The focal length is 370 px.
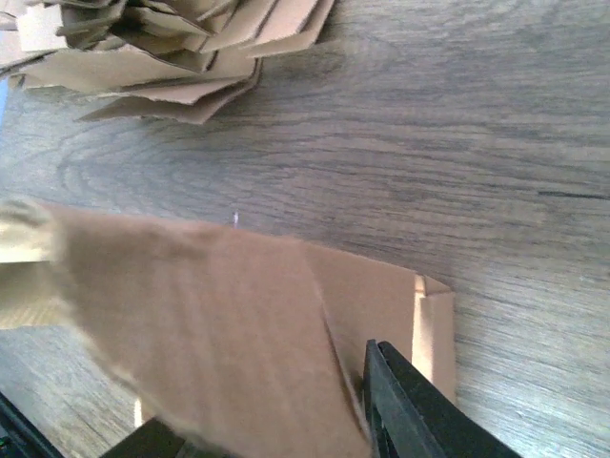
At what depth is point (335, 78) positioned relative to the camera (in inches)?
9.46

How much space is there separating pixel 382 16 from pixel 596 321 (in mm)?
198

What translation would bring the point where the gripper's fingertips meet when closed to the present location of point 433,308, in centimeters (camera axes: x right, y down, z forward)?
(5.6, 0.1, 6.9)

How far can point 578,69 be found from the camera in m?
0.169

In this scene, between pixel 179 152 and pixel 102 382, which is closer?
pixel 179 152

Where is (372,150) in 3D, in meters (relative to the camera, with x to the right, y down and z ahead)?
(0.041, -0.047, 0.221)

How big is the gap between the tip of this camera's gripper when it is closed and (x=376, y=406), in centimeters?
2.0

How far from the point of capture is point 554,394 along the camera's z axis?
161 mm

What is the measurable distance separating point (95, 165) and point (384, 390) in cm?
40.5

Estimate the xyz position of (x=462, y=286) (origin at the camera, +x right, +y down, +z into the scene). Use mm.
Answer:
(80, 29, 186)

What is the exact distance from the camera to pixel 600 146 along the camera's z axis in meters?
0.162

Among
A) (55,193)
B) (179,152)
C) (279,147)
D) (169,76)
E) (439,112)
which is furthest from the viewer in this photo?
(55,193)

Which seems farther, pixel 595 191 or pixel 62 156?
pixel 62 156

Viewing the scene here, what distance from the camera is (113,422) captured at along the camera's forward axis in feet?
1.073

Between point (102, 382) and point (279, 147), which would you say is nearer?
point (279, 147)

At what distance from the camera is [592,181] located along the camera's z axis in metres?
0.162

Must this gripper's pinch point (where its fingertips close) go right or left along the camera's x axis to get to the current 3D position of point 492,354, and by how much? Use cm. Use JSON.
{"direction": "right", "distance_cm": 8.9}

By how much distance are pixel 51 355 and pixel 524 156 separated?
0.470 m

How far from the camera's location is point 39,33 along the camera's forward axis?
0.304 metres

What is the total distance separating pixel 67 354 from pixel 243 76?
1.090 feet

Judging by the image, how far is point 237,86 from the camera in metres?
0.269

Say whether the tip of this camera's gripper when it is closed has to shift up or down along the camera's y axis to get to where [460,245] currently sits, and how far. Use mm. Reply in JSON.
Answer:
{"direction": "up", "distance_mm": 26}

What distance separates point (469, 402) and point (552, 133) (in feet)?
0.439

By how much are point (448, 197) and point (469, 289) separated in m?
0.048

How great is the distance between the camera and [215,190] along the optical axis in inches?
11.34

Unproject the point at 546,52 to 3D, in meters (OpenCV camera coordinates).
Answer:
(0.117, -0.085, 0.177)

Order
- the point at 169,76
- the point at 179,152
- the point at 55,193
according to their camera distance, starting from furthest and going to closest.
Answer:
the point at 55,193, the point at 179,152, the point at 169,76
